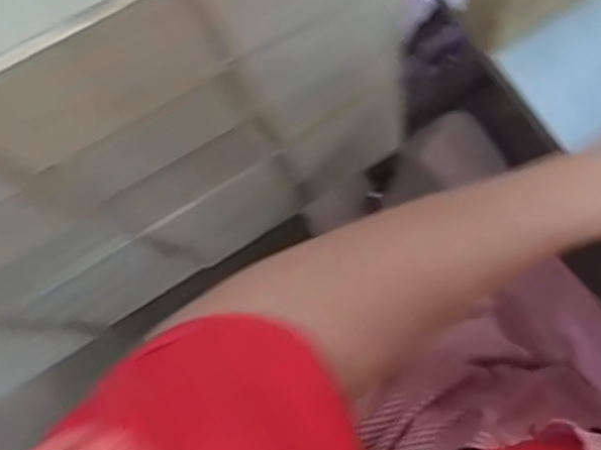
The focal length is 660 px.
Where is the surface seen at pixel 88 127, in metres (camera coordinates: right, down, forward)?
(-0.110, -0.053, 0.374)

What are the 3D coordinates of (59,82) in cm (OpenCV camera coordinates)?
(-11.8, -7.2, 35.2)

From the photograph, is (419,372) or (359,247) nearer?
(359,247)

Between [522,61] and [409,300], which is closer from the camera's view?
[409,300]

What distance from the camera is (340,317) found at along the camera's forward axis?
0.947 feet

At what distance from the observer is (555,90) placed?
0.52 m

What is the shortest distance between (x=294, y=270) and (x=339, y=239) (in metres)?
0.02

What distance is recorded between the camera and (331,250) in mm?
295

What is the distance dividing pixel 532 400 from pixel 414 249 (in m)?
0.21

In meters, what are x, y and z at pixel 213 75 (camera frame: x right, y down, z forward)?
(-0.048, -0.088, 0.397)

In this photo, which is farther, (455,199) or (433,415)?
(433,415)

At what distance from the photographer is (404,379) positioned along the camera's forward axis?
478 millimetres

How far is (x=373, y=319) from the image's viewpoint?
0.29 meters

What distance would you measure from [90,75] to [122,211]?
0.17 metres

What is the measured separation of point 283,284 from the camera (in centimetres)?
29.1

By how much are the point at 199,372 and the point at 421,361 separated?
293 mm

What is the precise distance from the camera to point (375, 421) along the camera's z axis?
0.45 m

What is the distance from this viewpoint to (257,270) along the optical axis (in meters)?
0.29

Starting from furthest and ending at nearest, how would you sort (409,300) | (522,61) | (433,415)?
1. (522,61)
2. (433,415)
3. (409,300)

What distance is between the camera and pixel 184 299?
2.587 ft

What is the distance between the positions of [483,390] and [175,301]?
41.9 cm

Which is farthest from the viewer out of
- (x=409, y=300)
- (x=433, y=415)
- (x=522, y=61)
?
(x=522, y=61)
